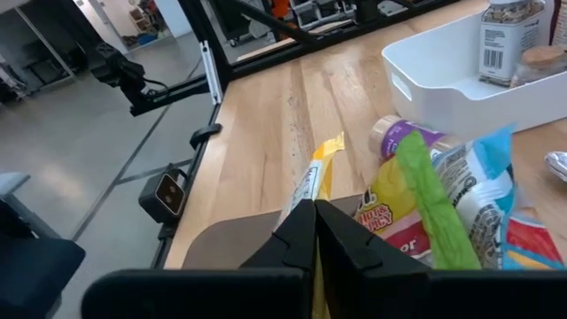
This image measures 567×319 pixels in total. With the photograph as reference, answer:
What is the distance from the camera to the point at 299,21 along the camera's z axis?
2126 mm

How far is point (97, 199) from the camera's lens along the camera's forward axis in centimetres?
224.8

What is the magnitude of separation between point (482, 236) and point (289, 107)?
1.384 ft

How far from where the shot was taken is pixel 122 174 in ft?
8.031

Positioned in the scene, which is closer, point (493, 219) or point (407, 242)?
point (493, 219)

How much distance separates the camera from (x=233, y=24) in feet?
12.607

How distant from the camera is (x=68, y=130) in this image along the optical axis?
3.907 metres

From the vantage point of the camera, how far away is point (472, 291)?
1.36 inches

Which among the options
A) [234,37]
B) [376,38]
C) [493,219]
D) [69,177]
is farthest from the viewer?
[234,37]

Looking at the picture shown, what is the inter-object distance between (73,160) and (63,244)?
2.611 meters

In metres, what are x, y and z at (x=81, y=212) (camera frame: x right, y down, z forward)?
(-1.572, 0.393, 2.185)

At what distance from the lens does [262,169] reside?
38.7cm

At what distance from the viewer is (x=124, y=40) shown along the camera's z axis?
15.671 ft

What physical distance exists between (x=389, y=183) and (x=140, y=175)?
8.179 feet

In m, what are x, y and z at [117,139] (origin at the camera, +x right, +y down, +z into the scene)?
(-1.834, -0.239, 3.112)

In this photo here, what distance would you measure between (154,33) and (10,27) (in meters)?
2.042

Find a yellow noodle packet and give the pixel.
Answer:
(315,175)

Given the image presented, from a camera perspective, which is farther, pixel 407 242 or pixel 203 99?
pixel 203 99
